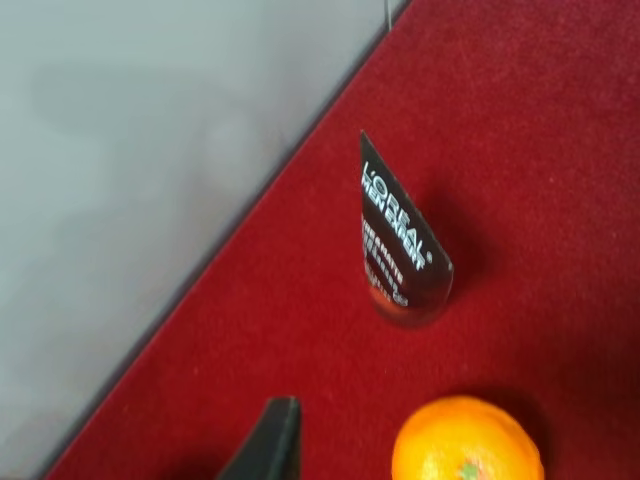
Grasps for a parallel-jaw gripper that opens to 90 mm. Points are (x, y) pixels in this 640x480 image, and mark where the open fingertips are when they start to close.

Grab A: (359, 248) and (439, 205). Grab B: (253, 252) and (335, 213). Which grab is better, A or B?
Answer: A

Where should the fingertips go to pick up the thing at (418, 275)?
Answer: [[349, 156], [453, 305]]

